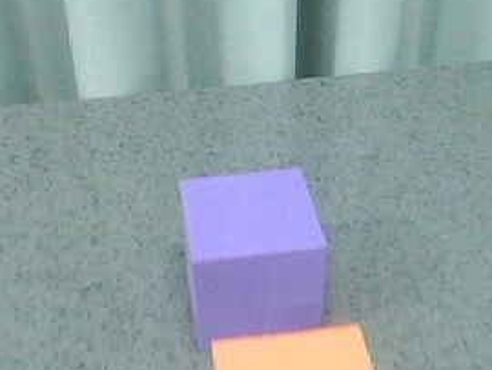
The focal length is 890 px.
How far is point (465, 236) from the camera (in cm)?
49.1
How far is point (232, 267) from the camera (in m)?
0.393
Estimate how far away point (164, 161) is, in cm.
54.1
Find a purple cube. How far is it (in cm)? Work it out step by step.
Position in the image: (256, 243)
Opposite edges: (187, 263), (327, 250)
Size in the image = √((327 − 187)² + (263 − 250)²) = 141 px
Actual size ≈ 6.2 cm
Distance = focal length × actual size ÷ size in the image = 890 × 6.2 ÷ 141 = 39.1 cm
